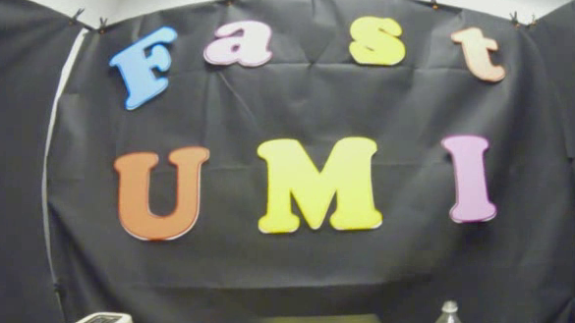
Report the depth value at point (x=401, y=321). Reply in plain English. Point (x=401, y=321) lies at roughly 733 mm from the camera.
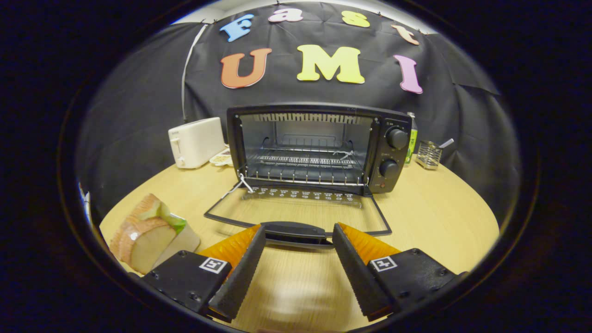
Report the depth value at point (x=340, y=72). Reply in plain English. Point (x=340, y=72) lies at roughly 580 mm from the camera.
